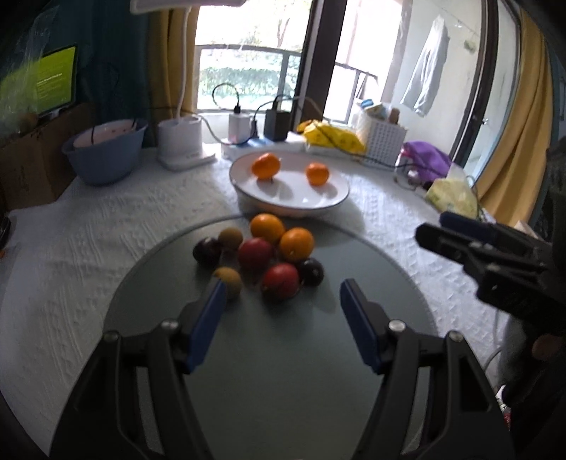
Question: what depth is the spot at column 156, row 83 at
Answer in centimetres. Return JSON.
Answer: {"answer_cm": 29.6}

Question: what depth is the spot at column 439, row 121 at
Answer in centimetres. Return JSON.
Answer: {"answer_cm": 127.5}

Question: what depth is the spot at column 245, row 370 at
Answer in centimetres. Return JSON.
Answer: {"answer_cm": 13.0}

